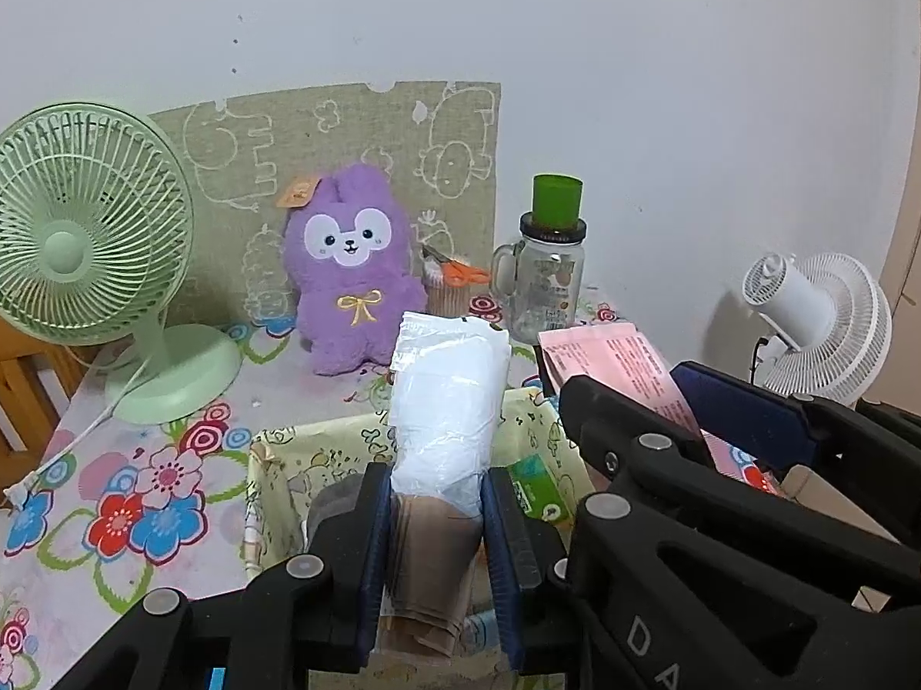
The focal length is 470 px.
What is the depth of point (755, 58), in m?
0.50
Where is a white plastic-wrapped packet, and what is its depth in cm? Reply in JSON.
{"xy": [448, 401], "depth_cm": 12.2}
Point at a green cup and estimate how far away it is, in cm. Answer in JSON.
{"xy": [557, 201], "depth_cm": 45.0}
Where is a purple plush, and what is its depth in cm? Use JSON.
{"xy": [349, 271], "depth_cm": 46.4}
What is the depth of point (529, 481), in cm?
27.7
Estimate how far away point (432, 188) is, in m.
0.55
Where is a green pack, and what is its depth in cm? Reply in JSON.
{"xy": [535, 481], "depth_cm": 27.7}
